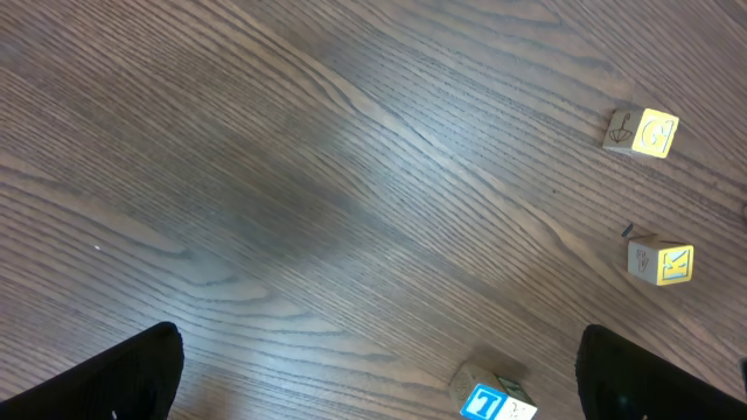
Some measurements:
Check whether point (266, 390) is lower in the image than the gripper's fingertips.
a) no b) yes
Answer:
b) yes
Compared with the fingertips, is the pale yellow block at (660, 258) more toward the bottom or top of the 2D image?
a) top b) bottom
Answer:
a) top
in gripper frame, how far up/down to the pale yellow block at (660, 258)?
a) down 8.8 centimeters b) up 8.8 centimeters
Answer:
a) down 8.8 centimeters
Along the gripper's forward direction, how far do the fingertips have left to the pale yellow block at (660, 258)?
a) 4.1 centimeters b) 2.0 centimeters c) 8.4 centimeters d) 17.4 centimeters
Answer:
d) 17.4 centimeters
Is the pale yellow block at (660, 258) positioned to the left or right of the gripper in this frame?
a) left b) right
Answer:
b) right
